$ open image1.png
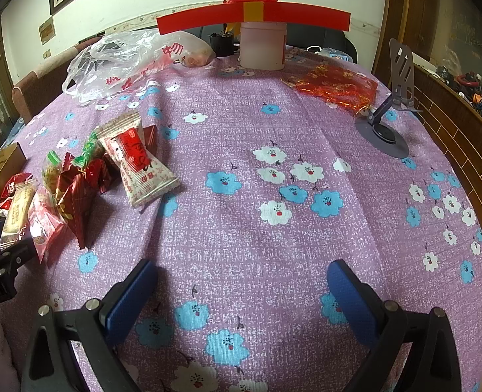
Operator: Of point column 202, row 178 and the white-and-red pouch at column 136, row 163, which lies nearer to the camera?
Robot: white-and-red pouch at column 136, row 163
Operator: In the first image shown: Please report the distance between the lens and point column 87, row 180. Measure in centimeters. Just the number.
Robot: 12.7
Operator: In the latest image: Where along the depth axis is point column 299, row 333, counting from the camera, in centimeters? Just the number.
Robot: 8.7
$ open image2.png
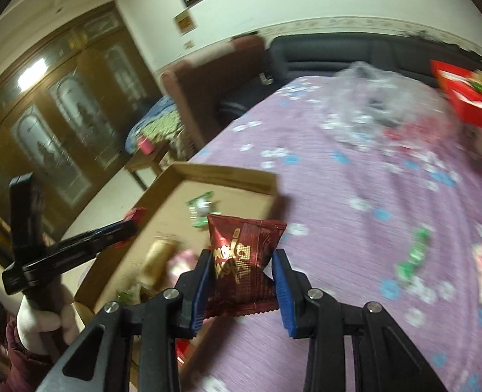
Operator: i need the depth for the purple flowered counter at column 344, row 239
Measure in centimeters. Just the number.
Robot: 20.4
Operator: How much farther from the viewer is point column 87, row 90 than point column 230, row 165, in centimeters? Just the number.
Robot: 159.6
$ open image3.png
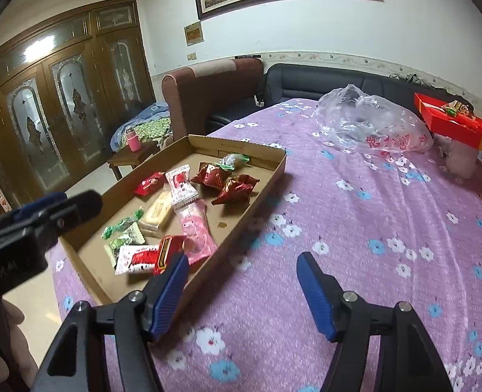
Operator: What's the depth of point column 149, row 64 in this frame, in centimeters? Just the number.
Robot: 254.4
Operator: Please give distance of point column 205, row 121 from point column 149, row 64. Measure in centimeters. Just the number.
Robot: 226.7
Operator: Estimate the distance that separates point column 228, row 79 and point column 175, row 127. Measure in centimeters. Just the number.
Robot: 56.3
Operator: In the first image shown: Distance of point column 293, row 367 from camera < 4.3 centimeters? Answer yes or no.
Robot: no
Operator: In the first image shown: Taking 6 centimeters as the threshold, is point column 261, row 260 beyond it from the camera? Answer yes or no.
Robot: yes
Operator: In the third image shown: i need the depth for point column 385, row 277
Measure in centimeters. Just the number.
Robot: 15.9
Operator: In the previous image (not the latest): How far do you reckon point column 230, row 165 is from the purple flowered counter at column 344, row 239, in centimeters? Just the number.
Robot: 23.4
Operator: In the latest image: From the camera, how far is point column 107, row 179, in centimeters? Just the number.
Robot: 210.9
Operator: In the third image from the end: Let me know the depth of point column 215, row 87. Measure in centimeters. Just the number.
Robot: 25.3
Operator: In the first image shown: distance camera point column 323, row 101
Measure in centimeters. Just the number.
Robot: 23.8
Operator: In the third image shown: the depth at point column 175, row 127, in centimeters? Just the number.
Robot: 139.8
